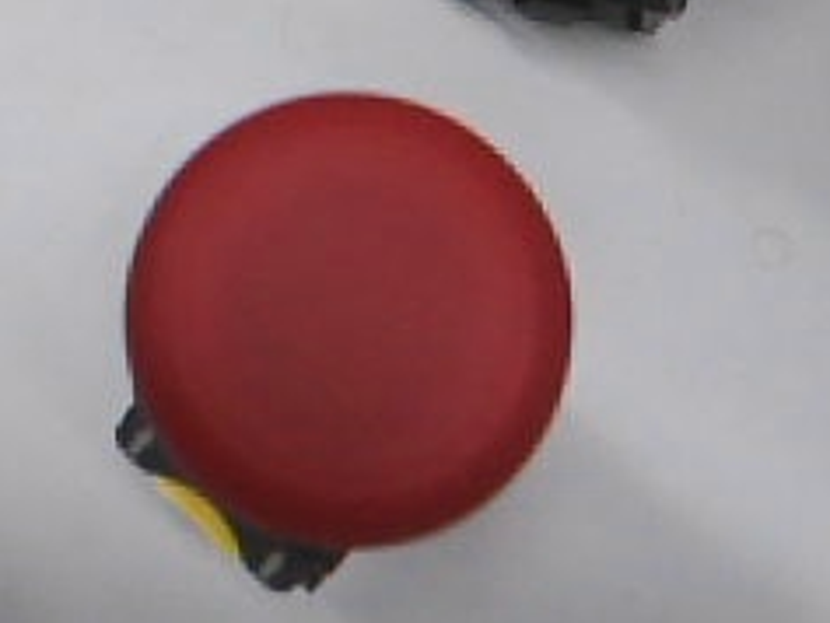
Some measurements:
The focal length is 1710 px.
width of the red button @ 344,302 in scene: 3.8 cm.
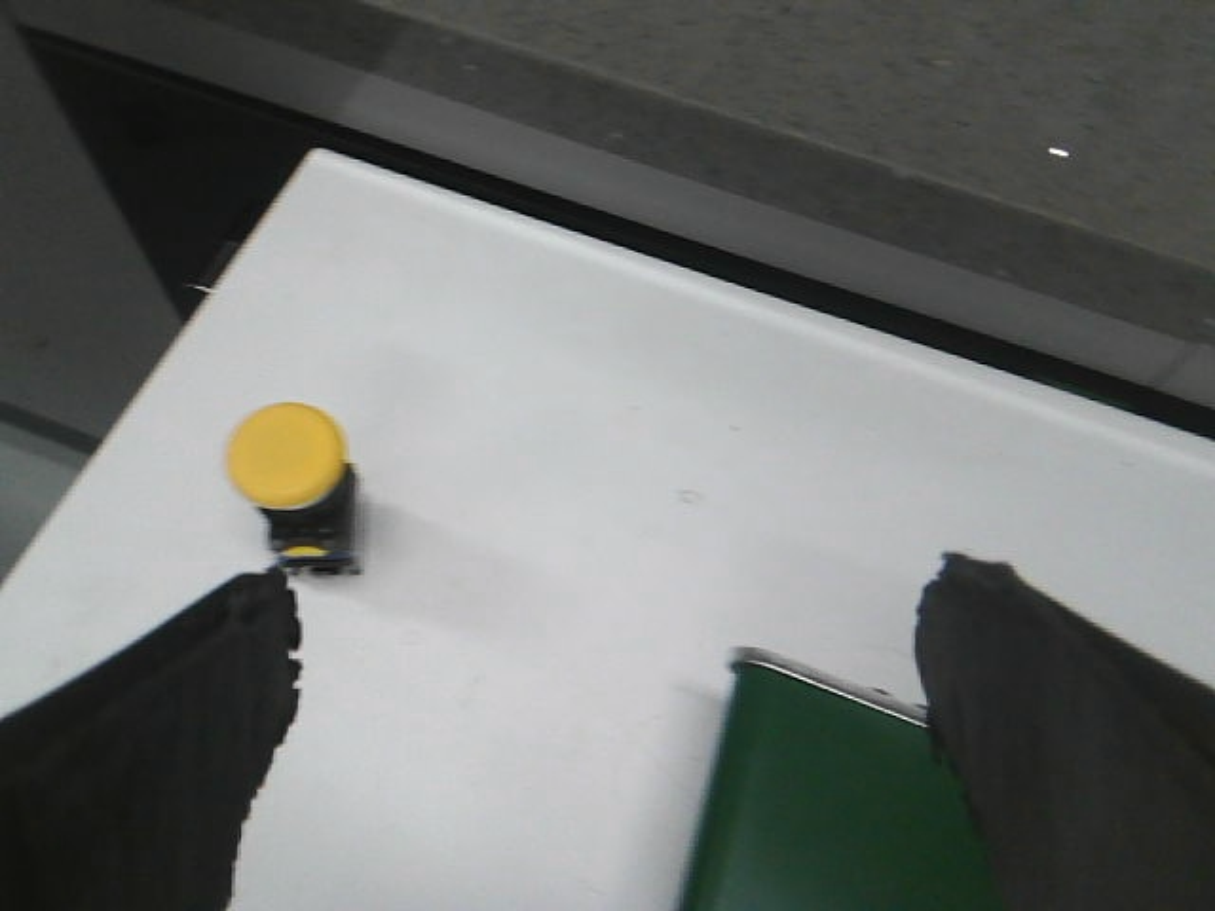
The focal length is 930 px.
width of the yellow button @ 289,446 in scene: 3.6 cm.
